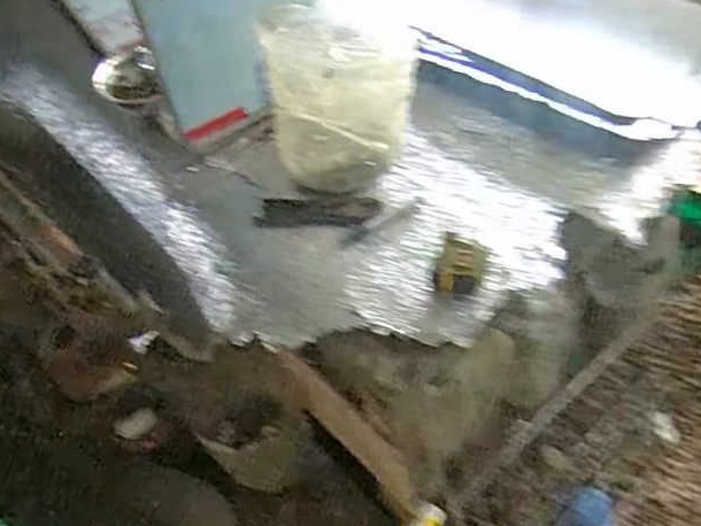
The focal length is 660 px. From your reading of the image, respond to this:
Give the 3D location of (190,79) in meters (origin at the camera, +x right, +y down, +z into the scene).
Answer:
(-0.213, -0.244, 0.874)

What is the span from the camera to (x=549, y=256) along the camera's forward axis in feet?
2.749

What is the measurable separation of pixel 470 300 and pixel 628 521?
0.973 metres

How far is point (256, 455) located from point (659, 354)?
44.83 inches

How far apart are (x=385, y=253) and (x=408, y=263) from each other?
0.035m

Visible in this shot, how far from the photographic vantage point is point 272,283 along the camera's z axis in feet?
2.827

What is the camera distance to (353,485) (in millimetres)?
1172

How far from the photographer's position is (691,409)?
165.2 centimetres

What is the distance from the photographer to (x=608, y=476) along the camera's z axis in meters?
1.527

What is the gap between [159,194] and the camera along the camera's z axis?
0.995 m

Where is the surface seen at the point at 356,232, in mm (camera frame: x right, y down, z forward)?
(9, -41, 889)

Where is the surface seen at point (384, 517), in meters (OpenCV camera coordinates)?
(0.059, 0.446, 1.154)

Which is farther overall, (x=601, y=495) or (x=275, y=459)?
(x=601, y=495)

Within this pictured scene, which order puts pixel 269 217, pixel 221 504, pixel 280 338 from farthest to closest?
pixel 221 504
pixel 269 217
pixel 280 338

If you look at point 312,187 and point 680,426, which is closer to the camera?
point 312,187

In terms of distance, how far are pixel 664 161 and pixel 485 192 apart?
0.263m

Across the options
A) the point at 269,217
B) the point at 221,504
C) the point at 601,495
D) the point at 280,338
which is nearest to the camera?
the point at 280,338

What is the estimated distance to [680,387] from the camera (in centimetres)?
169.0

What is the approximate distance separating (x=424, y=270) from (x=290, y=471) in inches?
20.73

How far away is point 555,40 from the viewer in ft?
4.094

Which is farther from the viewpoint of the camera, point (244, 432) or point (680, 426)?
point (680, 426)

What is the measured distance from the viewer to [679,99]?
1.133 m

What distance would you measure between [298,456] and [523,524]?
633 millimetres
